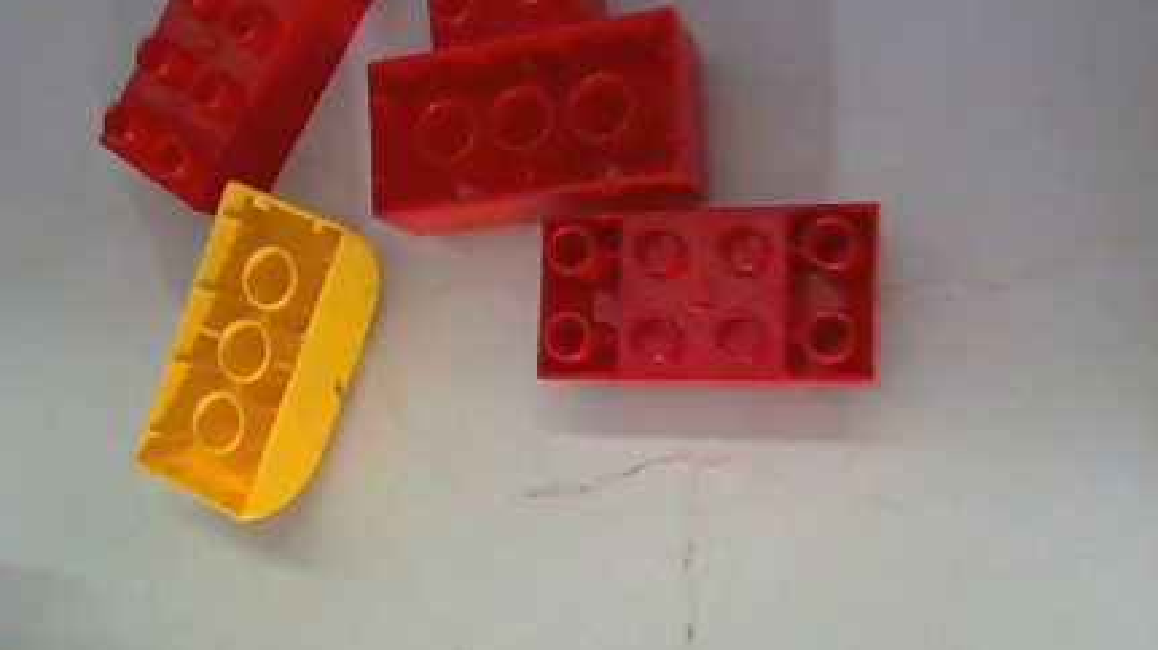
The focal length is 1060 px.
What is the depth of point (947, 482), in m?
0.197
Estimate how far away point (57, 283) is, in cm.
25.8
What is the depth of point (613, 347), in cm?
19.8
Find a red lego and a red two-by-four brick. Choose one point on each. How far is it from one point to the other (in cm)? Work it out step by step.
Red lego: at (270, 1), depth: about 21.8 cm
Red two-by-four brick: at (501, 130), depth: about 20.1 cm
Gap in the image plane: about 6.0 cm
Depth gap = 21.8 - 20.1 = 1.7 cm
Straight-line distance = sqrt(gap in the image plane^2 + depth gap^2) = sqrt(6.0^2 + 1.7^2) = 6.2 cm
